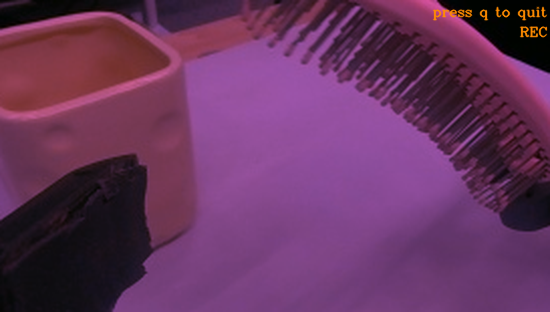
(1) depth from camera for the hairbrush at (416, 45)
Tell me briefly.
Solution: Roughly 107 millimeters.
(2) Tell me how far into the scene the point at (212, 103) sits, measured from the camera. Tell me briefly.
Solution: Depth: 381 millimeters.
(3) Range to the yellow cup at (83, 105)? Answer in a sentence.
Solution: Its depth is about 180 millimeters.
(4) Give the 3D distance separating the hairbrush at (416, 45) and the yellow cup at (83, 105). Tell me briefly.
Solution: About 132 millimeters.
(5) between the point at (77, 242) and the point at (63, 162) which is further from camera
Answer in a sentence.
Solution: The point at (63, 162) sits farther back.
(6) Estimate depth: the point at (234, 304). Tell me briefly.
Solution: About 235 millimeters from the camera.
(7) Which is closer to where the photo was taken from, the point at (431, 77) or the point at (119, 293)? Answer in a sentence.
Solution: The point at (119, 293) is closest.
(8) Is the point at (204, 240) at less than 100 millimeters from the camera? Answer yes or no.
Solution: No
